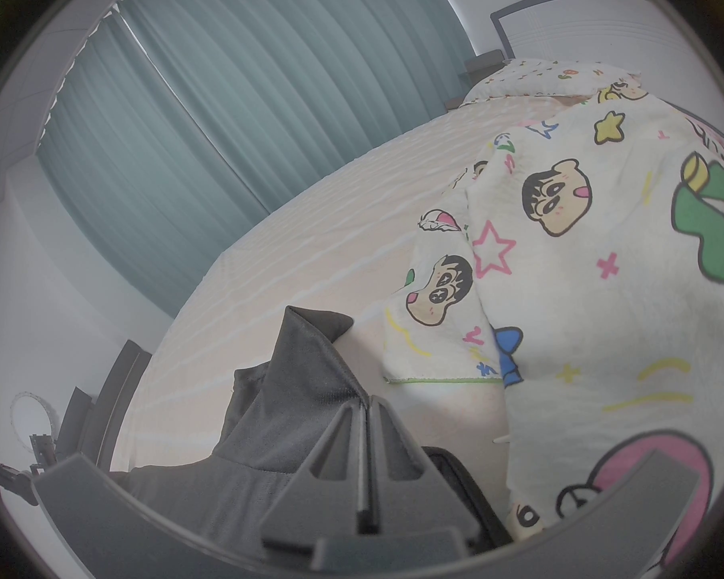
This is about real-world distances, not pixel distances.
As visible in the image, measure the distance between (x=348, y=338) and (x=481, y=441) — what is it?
11.5 cm

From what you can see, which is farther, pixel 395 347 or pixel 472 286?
pixel 395 347

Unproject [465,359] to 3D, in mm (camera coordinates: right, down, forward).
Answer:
(53, 36, 97)

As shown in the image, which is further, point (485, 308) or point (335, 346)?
point (335, 346)

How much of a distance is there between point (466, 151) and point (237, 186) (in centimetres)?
138.2

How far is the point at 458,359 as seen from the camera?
0.099m

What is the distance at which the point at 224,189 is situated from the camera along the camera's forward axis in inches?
45.33

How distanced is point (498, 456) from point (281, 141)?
1467mm

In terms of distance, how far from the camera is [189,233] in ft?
4.224

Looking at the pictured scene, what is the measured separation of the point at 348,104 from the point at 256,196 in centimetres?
80.9

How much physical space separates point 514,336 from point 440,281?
0.184 feet

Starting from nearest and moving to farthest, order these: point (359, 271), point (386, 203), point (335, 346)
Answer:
point (335, 346) < point (359, 271) < point (386, 203)

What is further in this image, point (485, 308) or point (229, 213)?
point (229, 213)

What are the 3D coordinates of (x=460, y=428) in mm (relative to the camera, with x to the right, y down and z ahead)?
(49, 69, 85)

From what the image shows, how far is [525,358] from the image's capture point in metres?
0.060

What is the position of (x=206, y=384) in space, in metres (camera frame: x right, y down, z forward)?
(-0.213, 0.129, 0.226)

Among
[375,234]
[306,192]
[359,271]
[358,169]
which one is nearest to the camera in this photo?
[359,271]

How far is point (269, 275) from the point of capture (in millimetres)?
354

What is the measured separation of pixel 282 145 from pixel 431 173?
3.816 ft

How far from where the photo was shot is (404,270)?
18.3cm

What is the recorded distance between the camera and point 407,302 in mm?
126

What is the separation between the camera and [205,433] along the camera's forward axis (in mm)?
164

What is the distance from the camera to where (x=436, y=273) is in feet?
0.404
